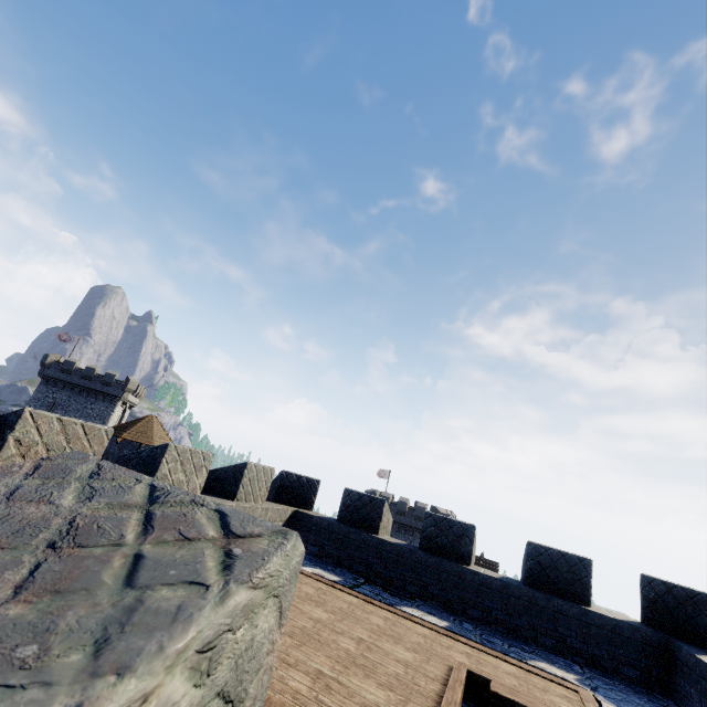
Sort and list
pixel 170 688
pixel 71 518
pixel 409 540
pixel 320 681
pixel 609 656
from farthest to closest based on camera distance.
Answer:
1. pixel 409 540
2. pixel 609 656
3. pixel 320 681
4. pixel 71 518
5. pixel 170 688

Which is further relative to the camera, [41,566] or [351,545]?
[351,545]

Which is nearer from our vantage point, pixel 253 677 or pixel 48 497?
pixel 253 677

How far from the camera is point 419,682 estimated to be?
4.76 m

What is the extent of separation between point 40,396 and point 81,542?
204 feet

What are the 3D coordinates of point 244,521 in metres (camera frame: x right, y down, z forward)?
(-0.38, 0.58, 1.22)

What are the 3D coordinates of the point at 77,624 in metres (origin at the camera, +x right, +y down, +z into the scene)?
(-0.58, 0.58, 0.75)

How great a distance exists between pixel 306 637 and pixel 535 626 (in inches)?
226

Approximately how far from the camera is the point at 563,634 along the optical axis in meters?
7.61

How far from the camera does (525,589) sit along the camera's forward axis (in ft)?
26.7

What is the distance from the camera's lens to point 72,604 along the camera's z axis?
0.80 meters

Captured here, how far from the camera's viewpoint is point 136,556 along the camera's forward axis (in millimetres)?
987

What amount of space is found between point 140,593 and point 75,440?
5.97 metres

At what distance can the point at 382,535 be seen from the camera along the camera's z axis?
33.8 feet

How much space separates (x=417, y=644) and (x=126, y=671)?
7019 millimetres

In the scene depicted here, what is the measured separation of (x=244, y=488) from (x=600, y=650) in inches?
336

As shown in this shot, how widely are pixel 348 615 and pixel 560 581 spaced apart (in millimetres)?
5224

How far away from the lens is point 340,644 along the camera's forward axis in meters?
5.21

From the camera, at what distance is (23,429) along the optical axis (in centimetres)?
484

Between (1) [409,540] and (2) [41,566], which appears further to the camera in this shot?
(1) [409,540]

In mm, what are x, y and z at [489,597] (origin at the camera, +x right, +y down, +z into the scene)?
(3202, 5717, 8297)

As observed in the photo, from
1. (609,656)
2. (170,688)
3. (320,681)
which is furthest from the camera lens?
(609,656)

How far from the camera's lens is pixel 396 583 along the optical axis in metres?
9.09
